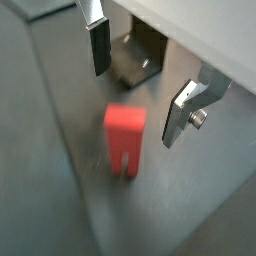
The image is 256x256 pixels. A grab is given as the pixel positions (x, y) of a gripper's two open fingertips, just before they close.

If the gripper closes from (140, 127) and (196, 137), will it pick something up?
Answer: No

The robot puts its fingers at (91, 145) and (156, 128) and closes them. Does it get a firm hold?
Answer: Yes

